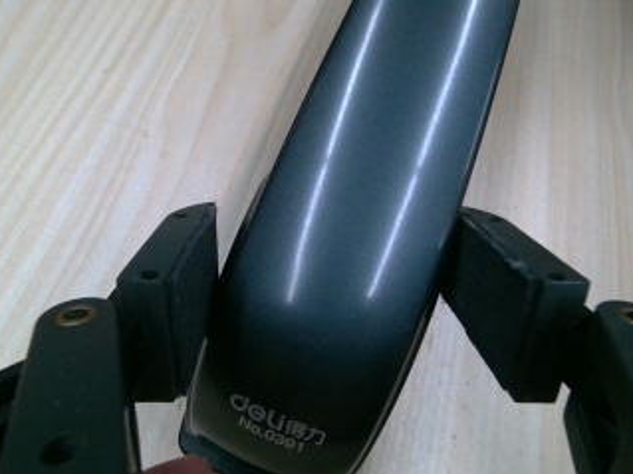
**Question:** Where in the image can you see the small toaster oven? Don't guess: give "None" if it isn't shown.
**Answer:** None

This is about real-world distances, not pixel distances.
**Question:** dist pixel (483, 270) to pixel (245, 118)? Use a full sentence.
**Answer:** The distance separating pixel (483, 270) and pixel (245, 118) is roughly 12.5 cm.

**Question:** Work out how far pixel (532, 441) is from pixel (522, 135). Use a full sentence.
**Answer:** Pixel (532, 441) and pixel (522, 135) sit about 12.2 cm from each other.

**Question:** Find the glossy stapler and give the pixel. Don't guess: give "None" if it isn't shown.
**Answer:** (362, 199)

